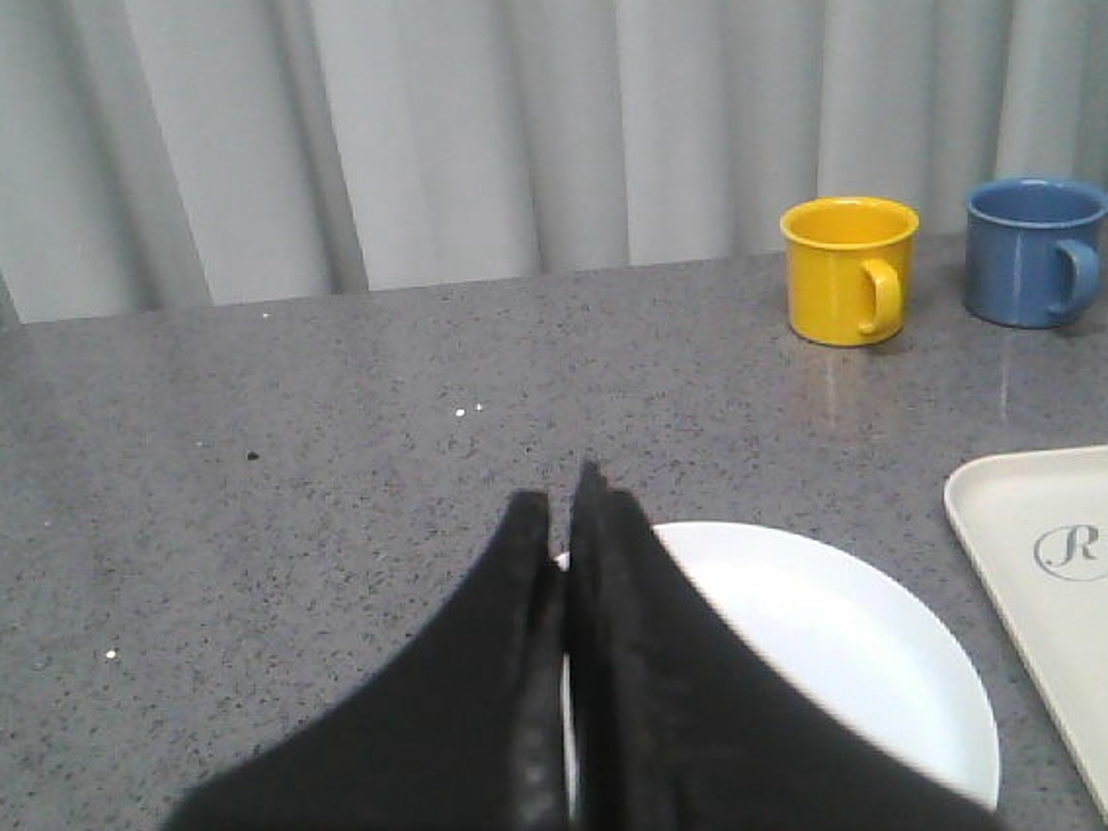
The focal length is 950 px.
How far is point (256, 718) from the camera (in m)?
0.369
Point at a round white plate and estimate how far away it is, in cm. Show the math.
Pixel: (833, 623)
Edges: (706, 523), (997, 753)
Size in pixels = sqrt((997 - 706)**2 + (753 - 523)**2) = 371 px
Physical size ~ 14.1 cm
Depth = focal length * physical size / size in pixels = 950 * 14.1 / 371 = 36.1 cm
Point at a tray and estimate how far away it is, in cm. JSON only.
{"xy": [1079, 539], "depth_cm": 39.9}
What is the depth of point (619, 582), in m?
0.094
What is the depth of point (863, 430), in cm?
49.2
